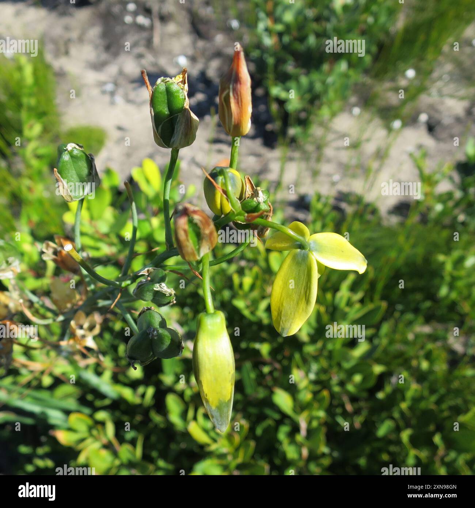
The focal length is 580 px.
Looking at the yellow flower petal at (293, 292), how wide is it? (Unit: m) Number only.
0.009
How much is the width of the brown dried bud at (236, 97)? (Unit: m) Number only.
0.006
I want to know how far the slender stem at (167, 197) is from the yellow flower petal at (293, 292). (Unit: m) Number only.
0.032
In the real world, how long is the yellow flower petal at (293, 292)? (Unit: m) Number only.
0.017
how far is it the brown dried bud at (236, 97) to the green seed capsule at (166, 108)
(Unit: m) Number only.
0.014
Can you tell how far the yellow flower petal at (293, 292) is from the camera? (Unit: m) Number only.
0.116
Sanity check: how long is the brown dried bud at (236, 97) really? (Unit: m) Number only.
0.018
How long is the green seed capsule at (166, 108), measured along its longest visible side? (Unit: m) Number only.
0.012
